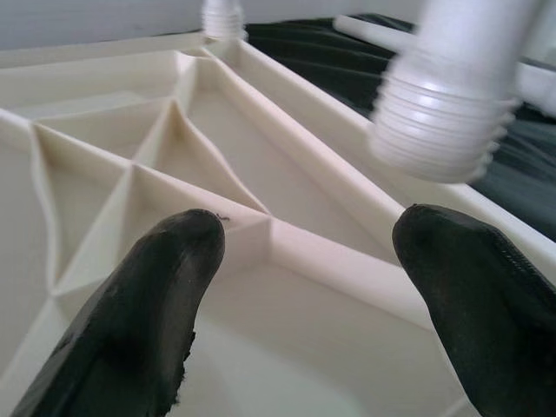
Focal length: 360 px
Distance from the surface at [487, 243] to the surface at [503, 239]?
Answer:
0.5 centimeters.
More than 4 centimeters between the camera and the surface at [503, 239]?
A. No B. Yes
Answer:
B. Yes
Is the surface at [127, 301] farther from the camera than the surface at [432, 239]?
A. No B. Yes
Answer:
A. No
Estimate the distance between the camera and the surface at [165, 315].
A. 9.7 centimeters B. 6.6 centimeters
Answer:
B. 6.6 centimeters
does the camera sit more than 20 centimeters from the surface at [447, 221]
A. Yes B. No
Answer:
B. No
